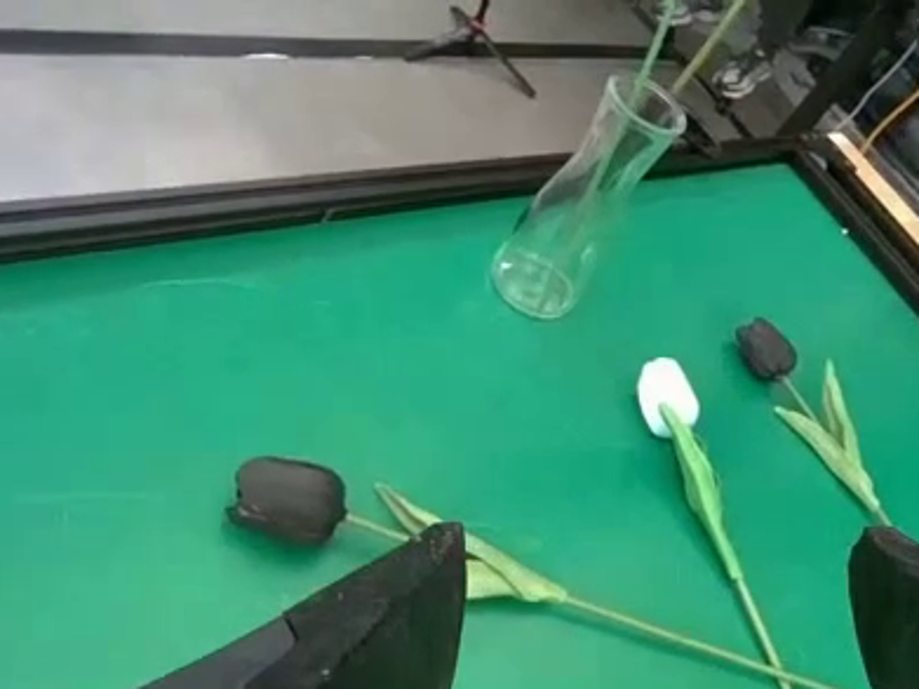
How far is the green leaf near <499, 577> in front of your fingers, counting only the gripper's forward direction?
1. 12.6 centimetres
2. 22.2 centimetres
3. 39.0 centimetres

2

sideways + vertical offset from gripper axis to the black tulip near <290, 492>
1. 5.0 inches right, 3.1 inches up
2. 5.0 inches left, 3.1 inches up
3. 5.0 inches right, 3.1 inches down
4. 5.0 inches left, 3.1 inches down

4

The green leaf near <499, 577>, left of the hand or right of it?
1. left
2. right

1

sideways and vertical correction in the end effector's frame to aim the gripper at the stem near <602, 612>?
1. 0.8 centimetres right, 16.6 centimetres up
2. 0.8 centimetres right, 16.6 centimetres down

2

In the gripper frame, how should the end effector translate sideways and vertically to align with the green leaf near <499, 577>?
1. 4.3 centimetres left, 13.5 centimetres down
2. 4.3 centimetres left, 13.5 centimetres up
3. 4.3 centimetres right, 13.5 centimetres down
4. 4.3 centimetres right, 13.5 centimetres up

1

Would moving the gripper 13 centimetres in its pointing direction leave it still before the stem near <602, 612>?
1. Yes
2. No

1

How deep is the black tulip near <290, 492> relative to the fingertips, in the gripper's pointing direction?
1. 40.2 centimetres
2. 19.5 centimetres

2

